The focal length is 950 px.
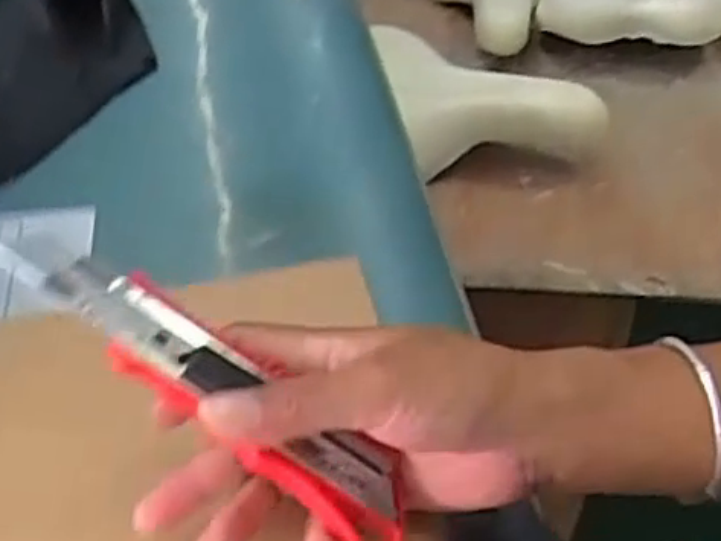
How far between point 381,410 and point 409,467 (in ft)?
0.122

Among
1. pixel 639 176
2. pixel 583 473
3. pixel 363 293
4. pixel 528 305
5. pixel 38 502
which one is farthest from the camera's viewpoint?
pixel 639 176

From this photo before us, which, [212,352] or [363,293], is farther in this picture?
[363,293]

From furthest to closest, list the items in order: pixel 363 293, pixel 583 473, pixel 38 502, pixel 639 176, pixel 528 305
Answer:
pixel 639 176, pixel 528 305, pixel 363 293, pixel 38 502, pixel 583 473

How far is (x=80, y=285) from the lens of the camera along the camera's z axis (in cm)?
33.4

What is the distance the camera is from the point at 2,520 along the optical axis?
380 mm

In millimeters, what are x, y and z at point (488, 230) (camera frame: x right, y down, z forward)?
(104, -32, 766)

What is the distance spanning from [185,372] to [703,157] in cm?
60.0

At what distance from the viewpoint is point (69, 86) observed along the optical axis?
60.2cm

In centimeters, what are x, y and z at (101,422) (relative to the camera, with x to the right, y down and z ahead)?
(-10.3, 6.0, 39.8)

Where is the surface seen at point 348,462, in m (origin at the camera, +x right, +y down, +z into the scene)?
(-0.004, 0.068, 0.347)

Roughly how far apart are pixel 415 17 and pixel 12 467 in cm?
74.1

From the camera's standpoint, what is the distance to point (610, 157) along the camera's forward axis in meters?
0.797

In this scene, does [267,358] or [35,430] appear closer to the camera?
[267,358]

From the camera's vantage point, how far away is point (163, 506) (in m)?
0.351

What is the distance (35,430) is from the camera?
400 mm

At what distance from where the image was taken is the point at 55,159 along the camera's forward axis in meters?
0.539

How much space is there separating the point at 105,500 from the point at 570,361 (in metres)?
0.184

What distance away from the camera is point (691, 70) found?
0.923m

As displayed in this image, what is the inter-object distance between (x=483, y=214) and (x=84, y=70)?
33.3 centimetres

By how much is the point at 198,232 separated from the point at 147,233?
0.102 feet

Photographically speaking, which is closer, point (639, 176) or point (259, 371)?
point (259, 371)

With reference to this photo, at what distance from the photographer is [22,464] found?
393 mm
